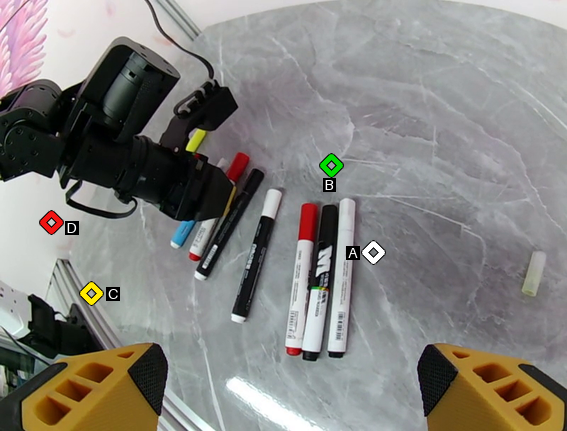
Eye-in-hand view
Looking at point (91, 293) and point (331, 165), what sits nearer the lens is point (331, 165).
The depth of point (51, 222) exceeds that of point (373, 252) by 28 centimetres.
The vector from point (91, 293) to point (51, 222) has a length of 27 centimetres.
